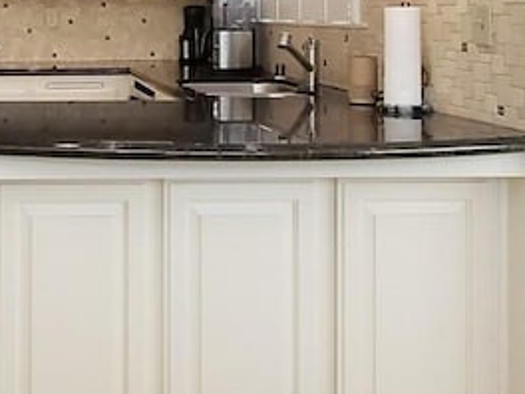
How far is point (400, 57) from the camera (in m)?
2.918
